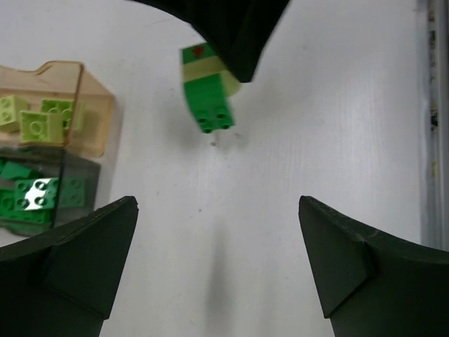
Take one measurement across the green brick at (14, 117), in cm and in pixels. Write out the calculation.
Physical size ≈ 3.9 cm
Edges: (14, 95), (14, 130)
Size in the image = 130 − 95 = 35 px
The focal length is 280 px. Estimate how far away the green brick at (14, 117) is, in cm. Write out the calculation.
Distance from the camera = focal length × physical size / size in the image = 280 × 3.9 / 35 = 31.2 cm
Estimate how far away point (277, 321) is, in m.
0.26
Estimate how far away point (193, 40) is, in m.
0.31
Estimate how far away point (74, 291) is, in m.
0.09
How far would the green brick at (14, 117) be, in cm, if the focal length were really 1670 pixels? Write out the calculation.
Distance from the camera = focal length × physical size / size in the image = 1670 × 3.9 / 35 = 186.1 cm
